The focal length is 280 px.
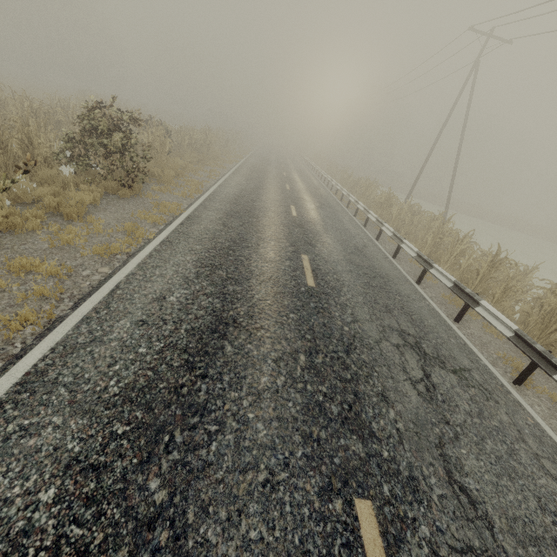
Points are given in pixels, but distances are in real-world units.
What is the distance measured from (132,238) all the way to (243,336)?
411 cm

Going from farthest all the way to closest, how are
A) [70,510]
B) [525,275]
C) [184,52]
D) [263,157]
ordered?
[184,52] > [263,157] > [525,275] > [70,510]

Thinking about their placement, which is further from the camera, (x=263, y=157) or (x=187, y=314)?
(x=263, y=157)

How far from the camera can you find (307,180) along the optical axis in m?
23.1

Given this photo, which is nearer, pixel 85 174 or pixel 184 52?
pixel 85 174

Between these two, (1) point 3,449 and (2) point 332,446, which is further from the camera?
(2) point 332,446

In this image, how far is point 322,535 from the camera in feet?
7.55

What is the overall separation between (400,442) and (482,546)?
1.00 meters

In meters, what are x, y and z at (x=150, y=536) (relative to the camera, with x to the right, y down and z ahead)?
(-0.94, 1.89, 2.04)

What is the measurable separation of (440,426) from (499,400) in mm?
1773

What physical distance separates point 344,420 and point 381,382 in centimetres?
108

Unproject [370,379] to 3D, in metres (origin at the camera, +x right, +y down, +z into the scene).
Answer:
(1.35, 1.48, 4.11)

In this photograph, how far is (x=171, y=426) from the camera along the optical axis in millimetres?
2783

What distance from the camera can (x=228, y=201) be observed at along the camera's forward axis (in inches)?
428

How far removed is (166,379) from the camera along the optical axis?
3234mm

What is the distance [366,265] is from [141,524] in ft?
25.6

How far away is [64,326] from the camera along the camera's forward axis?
142 inches

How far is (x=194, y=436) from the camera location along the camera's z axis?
2744 millimetres

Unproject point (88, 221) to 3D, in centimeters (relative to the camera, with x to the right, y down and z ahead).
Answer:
(-455, -136, 667)

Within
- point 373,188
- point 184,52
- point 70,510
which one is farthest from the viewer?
point 184,52

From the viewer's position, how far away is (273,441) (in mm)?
2893
